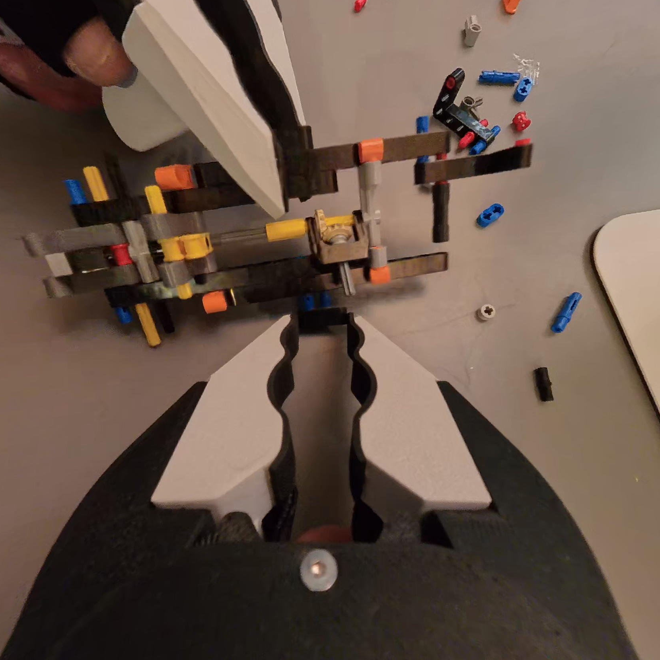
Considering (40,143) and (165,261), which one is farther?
(40,143)

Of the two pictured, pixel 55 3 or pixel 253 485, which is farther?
pixel 55 3

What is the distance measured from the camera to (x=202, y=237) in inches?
5.15

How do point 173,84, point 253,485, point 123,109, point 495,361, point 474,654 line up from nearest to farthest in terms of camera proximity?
point 474,654 < point 253,485 < point 173,84 < point 123,109 < point 495,361

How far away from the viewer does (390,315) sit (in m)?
0.16

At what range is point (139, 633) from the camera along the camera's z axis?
0.04 metres

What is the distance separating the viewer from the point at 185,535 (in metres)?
0.05

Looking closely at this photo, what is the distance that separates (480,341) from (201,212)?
5.63 inches

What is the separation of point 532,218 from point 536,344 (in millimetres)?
74

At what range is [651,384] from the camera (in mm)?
159

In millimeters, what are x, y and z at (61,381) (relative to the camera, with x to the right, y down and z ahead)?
(-119, 24, 139)

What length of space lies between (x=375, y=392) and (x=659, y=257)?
19.8cm

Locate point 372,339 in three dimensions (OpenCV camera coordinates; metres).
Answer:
(0.015, 0.004, 0.113)

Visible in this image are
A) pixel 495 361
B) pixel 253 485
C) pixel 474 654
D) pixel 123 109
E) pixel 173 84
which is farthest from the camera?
pixel 495 361

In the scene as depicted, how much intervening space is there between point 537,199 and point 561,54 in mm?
118

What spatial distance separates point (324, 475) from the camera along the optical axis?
0.14 meters

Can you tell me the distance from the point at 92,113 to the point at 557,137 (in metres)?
0.27

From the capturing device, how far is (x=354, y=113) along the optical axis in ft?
0.65

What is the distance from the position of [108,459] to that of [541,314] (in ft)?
0.71

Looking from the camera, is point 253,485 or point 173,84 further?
point 173,84

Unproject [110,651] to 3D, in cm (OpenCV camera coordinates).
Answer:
(-2.8, 4.2, 3.8)

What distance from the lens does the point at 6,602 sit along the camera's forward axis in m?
0.11

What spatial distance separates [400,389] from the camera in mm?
90
